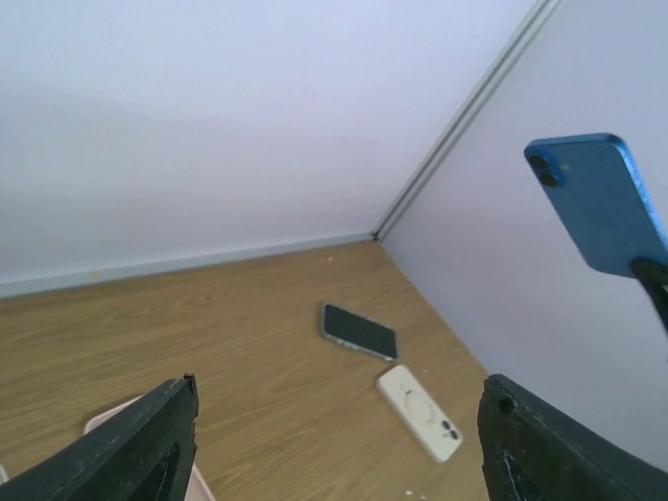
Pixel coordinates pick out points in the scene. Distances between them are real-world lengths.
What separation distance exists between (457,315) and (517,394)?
0.87 m

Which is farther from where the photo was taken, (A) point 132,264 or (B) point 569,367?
(B) point 569,367

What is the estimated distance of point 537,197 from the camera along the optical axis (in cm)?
76.8

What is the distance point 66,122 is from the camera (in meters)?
0.40

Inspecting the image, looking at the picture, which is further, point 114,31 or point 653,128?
point 653,128

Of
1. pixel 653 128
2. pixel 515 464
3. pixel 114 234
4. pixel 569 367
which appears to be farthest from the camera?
pixel 569 367

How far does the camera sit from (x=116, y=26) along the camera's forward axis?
359 millimetres

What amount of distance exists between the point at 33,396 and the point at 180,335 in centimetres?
17.0

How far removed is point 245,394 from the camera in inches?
20.91

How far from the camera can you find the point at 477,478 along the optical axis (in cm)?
61.1

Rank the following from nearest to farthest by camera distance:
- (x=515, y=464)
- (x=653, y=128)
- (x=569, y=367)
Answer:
(x=515, y=464), (x=653, y=128), (x=569, y=367)

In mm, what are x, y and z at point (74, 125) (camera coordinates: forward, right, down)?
(402, -256, -128)

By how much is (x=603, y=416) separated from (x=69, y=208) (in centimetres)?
90.8

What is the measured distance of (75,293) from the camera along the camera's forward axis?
0.52 m

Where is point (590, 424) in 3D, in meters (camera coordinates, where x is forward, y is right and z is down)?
(0.751, 0.478, 0.314)

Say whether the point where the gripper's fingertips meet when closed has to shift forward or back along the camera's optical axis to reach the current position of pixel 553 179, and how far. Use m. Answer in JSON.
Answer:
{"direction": "forward", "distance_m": 0.205}

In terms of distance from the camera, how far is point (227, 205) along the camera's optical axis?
0.62 metres

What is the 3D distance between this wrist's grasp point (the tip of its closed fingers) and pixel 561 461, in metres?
0.05

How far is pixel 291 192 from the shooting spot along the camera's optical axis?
70.0 cm

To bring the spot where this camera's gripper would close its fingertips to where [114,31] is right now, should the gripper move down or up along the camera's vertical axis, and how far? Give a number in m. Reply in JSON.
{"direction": "up", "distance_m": 0.233}

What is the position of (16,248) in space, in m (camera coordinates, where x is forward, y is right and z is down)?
(0.466, -0.364, -0.007)

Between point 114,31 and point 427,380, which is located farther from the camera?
point 427,380

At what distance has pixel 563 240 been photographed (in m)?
0.75

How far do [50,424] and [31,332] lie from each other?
11.4 centimetres

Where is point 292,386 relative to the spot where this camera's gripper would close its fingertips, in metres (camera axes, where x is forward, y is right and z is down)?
(0.478, -0.056, 0.151)

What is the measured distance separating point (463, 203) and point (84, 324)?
2.354 ft

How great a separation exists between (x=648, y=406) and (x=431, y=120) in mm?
631
